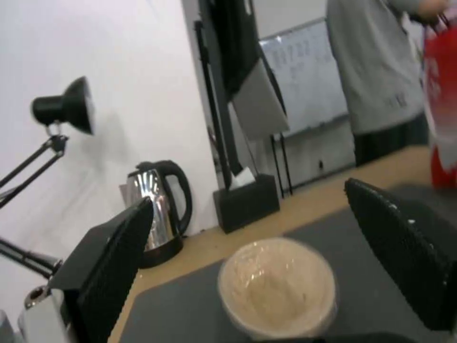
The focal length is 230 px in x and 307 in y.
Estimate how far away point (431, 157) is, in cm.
60.2
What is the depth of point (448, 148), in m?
0.531
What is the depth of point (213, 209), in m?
0.851
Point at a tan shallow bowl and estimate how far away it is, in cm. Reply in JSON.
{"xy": [276, 285], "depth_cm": 36.8}
